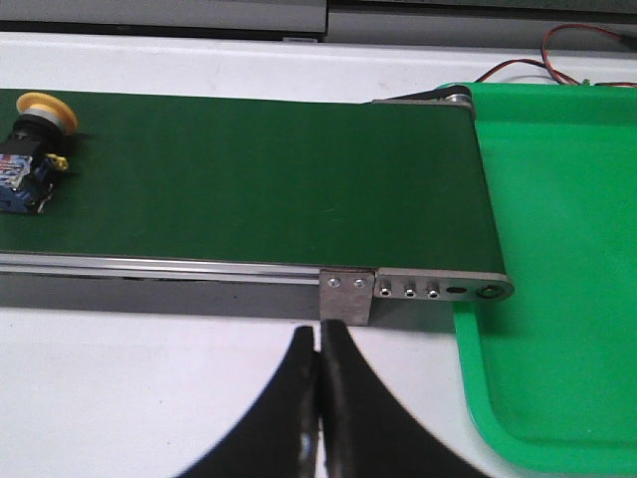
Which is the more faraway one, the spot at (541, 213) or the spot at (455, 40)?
the spot at (455, 40)

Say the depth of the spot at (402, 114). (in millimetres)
370 millimeters

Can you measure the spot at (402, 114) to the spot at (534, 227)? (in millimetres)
138 millimeters

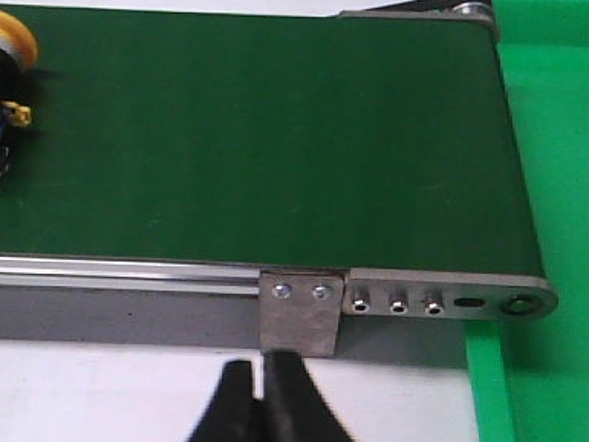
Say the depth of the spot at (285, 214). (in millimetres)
305 millimeters

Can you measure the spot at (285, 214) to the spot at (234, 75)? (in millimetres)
84 millimeters

